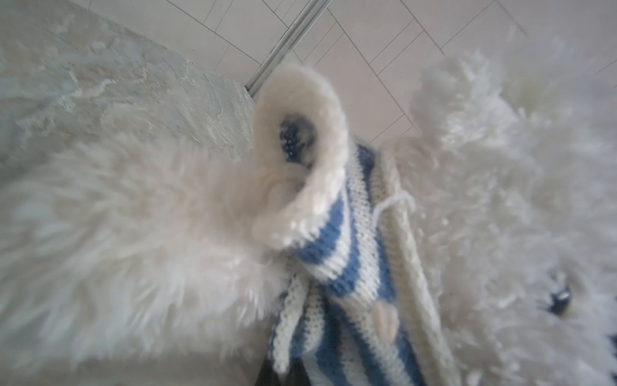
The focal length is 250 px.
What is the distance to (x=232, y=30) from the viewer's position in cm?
66.7

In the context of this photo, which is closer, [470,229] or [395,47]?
[470,229]

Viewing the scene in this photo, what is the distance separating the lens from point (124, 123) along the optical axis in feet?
1.12

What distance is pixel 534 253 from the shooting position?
8.5cm

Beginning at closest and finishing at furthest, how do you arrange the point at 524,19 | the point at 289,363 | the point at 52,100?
the point at 289,363 → the point at 52,100 → the point at 524,19

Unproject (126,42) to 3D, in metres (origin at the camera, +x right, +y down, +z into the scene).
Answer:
(-0.336, -0.257, 0.456)

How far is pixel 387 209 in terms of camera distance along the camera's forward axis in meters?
0.09

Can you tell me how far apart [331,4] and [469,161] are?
0.83m

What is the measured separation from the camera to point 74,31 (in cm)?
36.9

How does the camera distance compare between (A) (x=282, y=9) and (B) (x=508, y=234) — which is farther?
(A) (x=282, y=9)

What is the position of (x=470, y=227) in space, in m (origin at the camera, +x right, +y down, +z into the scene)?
(0.051, 0.011, 0.087)

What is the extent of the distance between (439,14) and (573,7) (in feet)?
0.75

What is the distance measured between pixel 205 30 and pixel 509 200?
0.72 meters

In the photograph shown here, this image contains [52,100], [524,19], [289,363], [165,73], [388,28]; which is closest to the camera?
[289,363]

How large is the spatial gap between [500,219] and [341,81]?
0.74 m

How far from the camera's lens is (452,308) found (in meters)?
0.09

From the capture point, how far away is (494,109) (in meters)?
0.09

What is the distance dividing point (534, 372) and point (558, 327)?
1.5cm

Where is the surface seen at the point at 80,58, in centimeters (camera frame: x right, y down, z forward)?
(-32.6, -17.9, 34.6)

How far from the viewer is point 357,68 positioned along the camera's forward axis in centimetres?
75.1

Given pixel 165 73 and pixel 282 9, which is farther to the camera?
pixel 282 9

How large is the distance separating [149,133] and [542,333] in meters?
0.44

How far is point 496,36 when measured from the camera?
63.9cm
